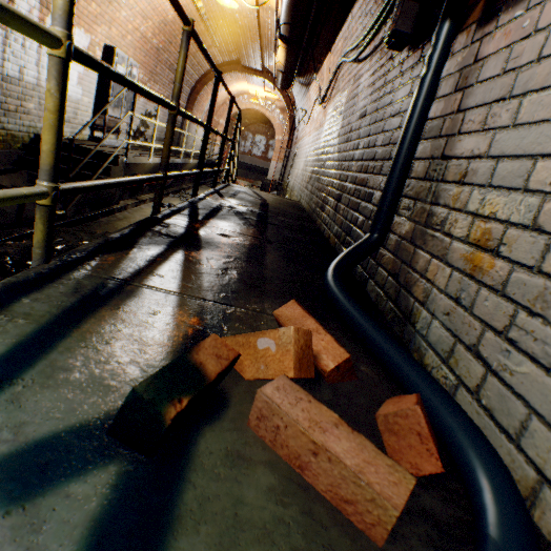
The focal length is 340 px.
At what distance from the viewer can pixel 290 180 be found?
9.84 metres

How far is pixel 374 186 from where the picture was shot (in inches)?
84.5

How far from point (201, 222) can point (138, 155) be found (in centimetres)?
527

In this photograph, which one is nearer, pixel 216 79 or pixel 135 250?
pixel 135 250

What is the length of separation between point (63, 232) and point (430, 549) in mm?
4583

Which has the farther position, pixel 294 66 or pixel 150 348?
pixel 294 66

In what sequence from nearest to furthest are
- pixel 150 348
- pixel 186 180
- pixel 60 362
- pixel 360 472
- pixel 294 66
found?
pixel 360 472, pixel 60 362, pixel 150 348, pixel 294 66, pixel 186 180

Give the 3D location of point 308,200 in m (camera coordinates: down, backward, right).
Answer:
(-1.16, -5.06, 0.50)

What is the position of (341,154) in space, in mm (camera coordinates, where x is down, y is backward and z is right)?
(-1276, -3427, 682)

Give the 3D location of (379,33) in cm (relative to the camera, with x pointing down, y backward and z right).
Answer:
(-211, -279, 90)

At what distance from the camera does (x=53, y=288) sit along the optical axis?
3.46 ft

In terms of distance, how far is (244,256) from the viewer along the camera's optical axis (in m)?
1.94

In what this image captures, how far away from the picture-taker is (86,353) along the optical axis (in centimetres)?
82

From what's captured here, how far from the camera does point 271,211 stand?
3972 mm

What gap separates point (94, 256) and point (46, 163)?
42cm

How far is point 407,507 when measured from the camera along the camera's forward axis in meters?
0.67

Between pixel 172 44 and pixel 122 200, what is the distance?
5.58 metres

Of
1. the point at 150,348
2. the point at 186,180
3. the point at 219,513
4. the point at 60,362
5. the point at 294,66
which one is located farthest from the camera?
the point at 186,180

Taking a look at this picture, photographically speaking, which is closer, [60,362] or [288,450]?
[288,450]

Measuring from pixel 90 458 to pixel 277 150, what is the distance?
20.3 meters

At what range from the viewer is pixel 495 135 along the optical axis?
1069 mm

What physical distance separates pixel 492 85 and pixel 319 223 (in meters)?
2.66

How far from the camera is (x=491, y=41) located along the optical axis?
1.18 metres
